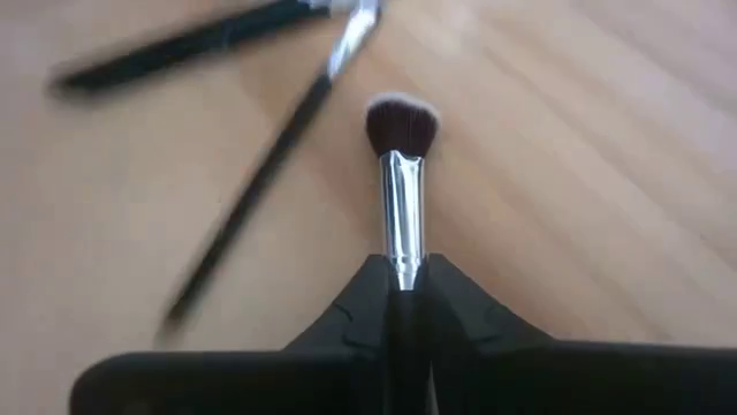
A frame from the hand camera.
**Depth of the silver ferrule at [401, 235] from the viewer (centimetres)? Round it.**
Roughly 10 cm.

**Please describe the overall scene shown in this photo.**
A black gripper holds a brush with a shiny silver ferrule and dark bristles that end in pale tips. Further black-handled implements lie out of focus on a light wooden surface in the background.

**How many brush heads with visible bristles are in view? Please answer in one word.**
One

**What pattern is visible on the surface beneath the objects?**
Faint wood grain streaks

